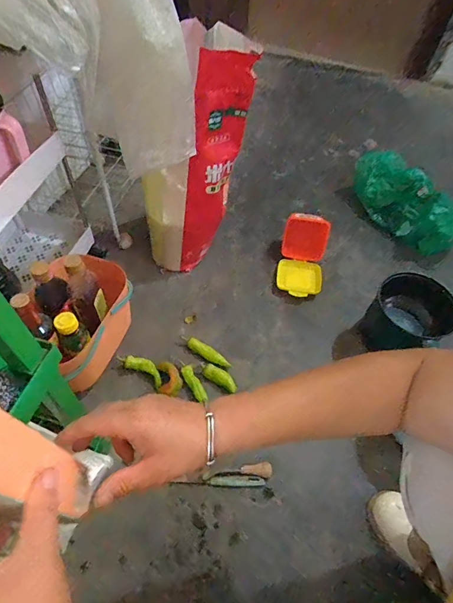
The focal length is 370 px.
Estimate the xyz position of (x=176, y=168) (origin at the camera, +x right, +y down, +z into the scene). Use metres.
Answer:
(-0.104, -0.273, 0.778)

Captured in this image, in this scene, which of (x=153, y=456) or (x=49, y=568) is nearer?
(x=49, y=568)

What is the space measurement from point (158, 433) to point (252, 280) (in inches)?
26.69

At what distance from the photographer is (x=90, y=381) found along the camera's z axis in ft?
2.417

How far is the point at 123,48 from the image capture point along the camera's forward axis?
61.6 cm

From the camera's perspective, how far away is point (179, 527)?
2.104 feet

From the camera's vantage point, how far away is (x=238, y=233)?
1.017 meters

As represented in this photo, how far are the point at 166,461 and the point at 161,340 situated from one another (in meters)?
0.568

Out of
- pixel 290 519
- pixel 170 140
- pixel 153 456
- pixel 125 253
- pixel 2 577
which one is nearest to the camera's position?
pixel 2 577

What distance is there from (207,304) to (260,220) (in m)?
0.303

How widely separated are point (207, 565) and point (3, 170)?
2.518 feet

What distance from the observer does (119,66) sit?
25.13 inches

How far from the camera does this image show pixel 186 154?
29.21 inches

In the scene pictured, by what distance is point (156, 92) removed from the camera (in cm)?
66.1

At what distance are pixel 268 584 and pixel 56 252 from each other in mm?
855

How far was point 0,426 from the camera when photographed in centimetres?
23.6

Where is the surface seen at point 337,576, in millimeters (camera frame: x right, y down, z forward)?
(184, 456, 609)

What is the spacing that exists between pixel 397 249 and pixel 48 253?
36.12 inches

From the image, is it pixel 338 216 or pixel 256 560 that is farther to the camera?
pixel 338 216

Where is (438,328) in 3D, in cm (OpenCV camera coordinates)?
(47.3, 6.1, 84.4)

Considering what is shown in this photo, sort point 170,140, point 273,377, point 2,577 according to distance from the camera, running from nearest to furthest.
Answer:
point 2,577
point 170,140
point 273,377

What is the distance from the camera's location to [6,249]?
3.075ft
